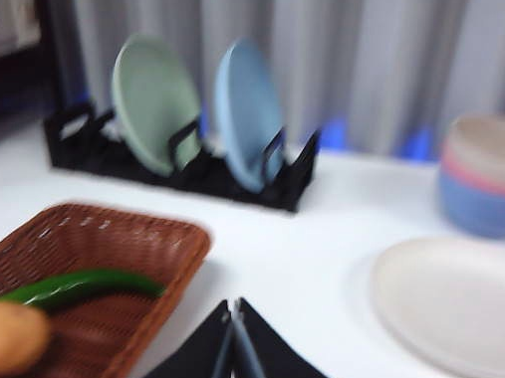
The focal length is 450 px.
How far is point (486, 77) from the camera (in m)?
0.681
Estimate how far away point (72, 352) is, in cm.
39.2
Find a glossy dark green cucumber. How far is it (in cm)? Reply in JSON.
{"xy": [78, 285], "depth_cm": 42.9}
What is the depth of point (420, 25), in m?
0.666
